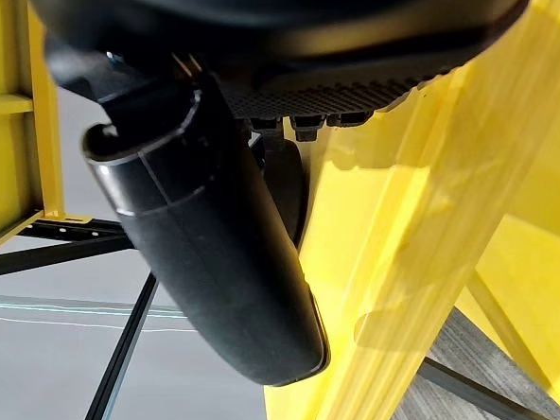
**Question:** The spot at (477, 87): less than 200 mm from camera? Yes or no?
**Answer:** Yes

**Question:** camera to the spot at (448, 135) longer than camera to the spot at (386, 303)? Yes or no?
**Answer:** No

**Question:** Need depth of the spot at (106, 165) from the camera. [mm]
**Answer:** 47 mm

**Question:** How far away does the spot at (403, 120) sit from the point where this was shot in mm?
**Answer:** 110 mm

**Question:** Is the spot at (373, 151) less than 60 mm out from the lens? Yes or no?
**Answer:** No

